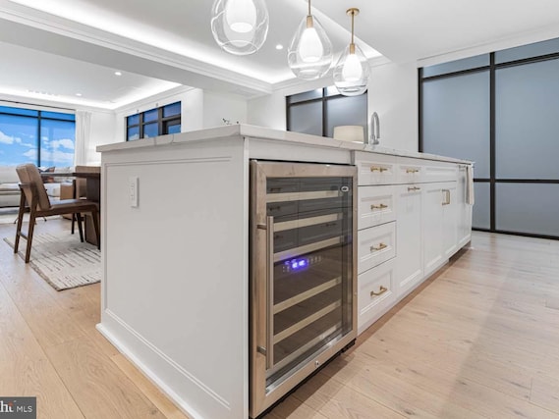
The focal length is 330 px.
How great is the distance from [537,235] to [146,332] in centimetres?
466

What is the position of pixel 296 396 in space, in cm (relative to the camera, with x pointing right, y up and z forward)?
(6, -63, 110)

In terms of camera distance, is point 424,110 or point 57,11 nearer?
point 57,11

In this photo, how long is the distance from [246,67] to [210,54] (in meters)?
0.80

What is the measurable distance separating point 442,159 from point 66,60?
6181mm

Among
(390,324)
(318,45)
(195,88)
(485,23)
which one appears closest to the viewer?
(390,324)

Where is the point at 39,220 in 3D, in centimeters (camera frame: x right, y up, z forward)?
(-409, -18, 560)

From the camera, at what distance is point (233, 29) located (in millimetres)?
2224

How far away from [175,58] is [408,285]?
16.2 ft

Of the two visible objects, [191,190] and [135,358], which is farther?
[135,358]

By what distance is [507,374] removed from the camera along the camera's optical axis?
1.20 metres

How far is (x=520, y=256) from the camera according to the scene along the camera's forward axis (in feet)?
9.94

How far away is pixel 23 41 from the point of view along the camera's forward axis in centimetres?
419

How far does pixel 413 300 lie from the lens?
1958 millimetres

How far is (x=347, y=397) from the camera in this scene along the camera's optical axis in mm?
1082

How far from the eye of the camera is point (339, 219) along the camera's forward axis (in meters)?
1.26

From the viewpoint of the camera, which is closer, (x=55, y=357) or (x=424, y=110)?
(x=55, y=357)

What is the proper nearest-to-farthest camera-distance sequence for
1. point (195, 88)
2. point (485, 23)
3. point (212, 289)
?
point (212, 289) < point (485, 23) < point (195, 88)

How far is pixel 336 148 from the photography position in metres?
1.22

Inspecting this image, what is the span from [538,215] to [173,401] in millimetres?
4665

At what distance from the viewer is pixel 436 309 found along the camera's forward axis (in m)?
1.82

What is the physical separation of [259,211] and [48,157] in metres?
9.93

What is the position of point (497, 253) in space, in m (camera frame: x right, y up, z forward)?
(2.12, -0.43, 3.15)
